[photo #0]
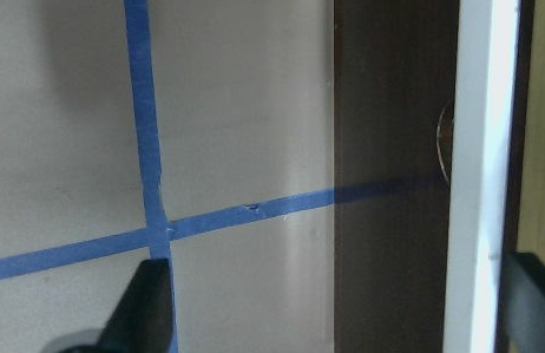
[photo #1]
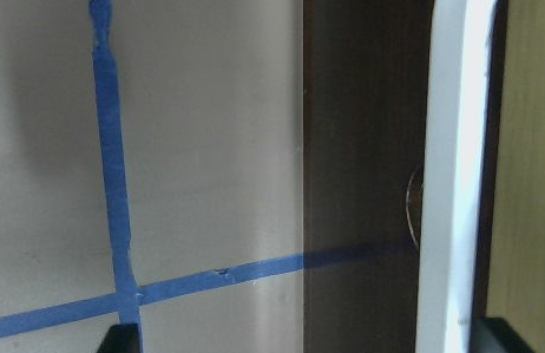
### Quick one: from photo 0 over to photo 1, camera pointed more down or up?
up

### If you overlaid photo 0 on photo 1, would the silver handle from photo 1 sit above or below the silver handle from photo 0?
below

